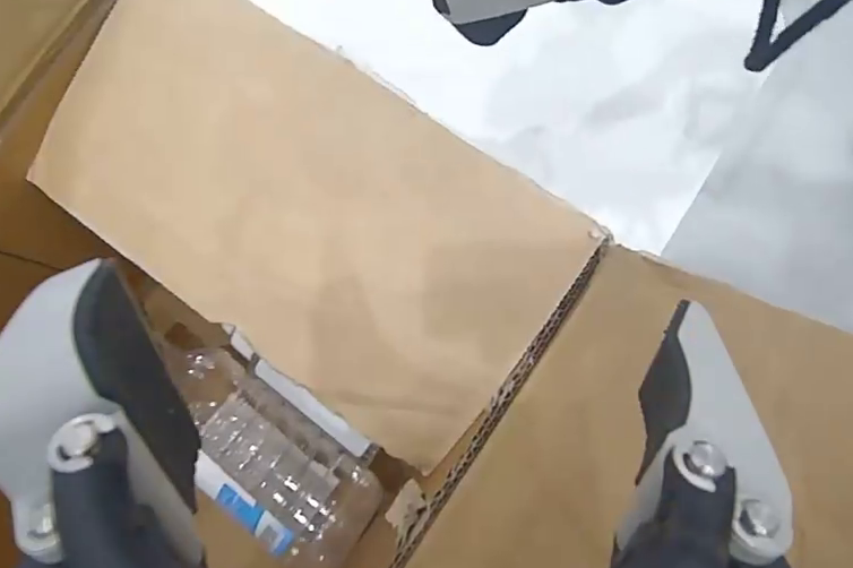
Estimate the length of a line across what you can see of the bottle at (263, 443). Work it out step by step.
Actual span ≈ 7.5 cm
Endpoints: (214, 500), (295, 408)
Span in the image = sqrt((295 - 214)^2 + (500 - 408)^2) = 123 px
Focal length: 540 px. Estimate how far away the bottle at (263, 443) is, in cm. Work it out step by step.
Depth = focal length * actual span / span in the image = 540 * 7.5 / 123 = 32.9 cm
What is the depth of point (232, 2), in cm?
22.8
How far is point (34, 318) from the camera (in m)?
0.090
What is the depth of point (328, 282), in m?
0.217
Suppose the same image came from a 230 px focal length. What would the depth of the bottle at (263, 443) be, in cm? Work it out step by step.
Depth = focal length * actual span / span in the image = 230 * 7.5 / 123 = 14.0 cm
